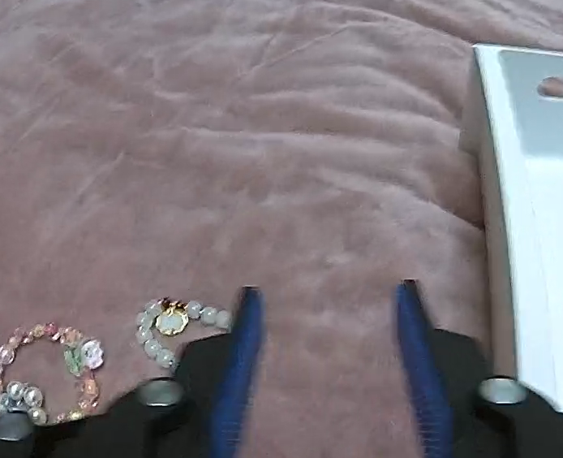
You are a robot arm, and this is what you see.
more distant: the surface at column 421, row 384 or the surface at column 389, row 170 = The surface at column 389, row 170.
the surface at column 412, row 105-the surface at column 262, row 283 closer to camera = The surface at column 262, row 283.
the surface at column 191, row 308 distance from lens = 30cm.
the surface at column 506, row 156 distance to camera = 24cm.
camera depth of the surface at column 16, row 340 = 27cm.
